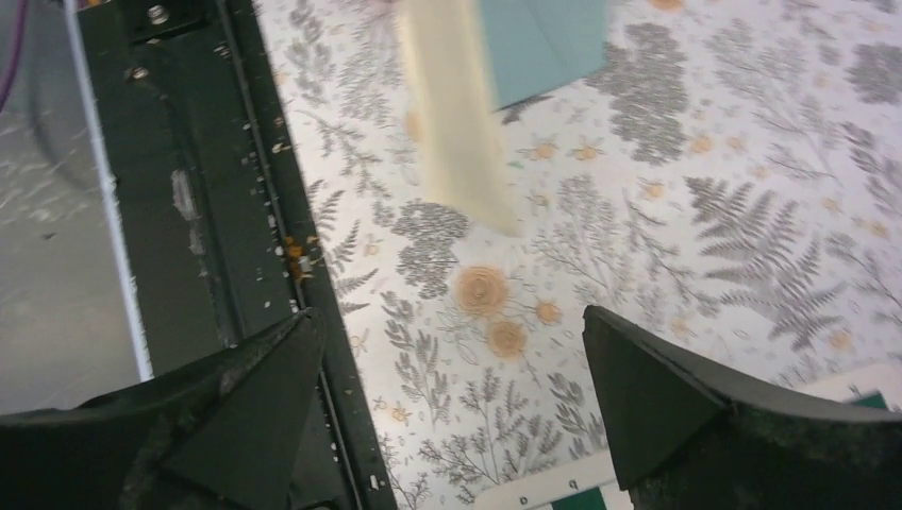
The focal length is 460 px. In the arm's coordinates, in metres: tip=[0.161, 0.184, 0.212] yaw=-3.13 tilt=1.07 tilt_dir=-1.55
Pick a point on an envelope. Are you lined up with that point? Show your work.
Envelope: pixel (546, 34)
Where the gripper would land if lowered vertically: (462, 337)
Gap right in the image ≈ 0.072 m
Gap up in the image ≈ 0.251 m
Image right, in the arm's axes = (cos(yaw), sin(yaw)) = (cos(-3.13), sin(-3.13)) = (-1.000, -0.012)
Image up, in the arm's axes = (-sin(yaw), cos(yaw)) = (0.012, -1.000)
Move = gap right × image right + gap up × image up = 0.072 × (-1.000, -0.012) + 0.251 × (0.012, -1.000) = (-0.069, -0.252) m
Target = tip + move = (0.161, 0.184) + (-0.069, -0.252) = (0.092, -0.068) m
Length of the move = √((-0.069)² + (-0.252)²) = 0.261 m
Lined up (within 0.02 m)? 0.261 ≥ 0.02, so no
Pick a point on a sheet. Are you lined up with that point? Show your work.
Sheet: pixel (703, 162)
Where the gripper would land if lowered vertically: (462, 337)
Gap right in the image ≈ 0.199 m
Gap up in the image ≈ 0.142 m
Image right, in the arm's axes = (cos(yaw), sin(yaw)) = (cos(-3.13), sin(-3.13)) = (-1.000, -0.012)
Image up, in the arm's axes = (-sin(yaw), cos(yaw)) = (0.012, -1.000)
Move = gap right × image right + gap up × image up = 0.199 × (-1.000, -0.012) + 0.142 × (0.012, -1.000) = (-0.197, -0.144) m
Target = tip + move = (0.161, 0.184) + (-0.197, -0.144) = (-0.036, 0.040) m
Length of the move = √((-0.197)² + (-0.144)²) = 0.244 m
Lined up (within 0.02 m)? 0.244 ≥ 0.02, so no
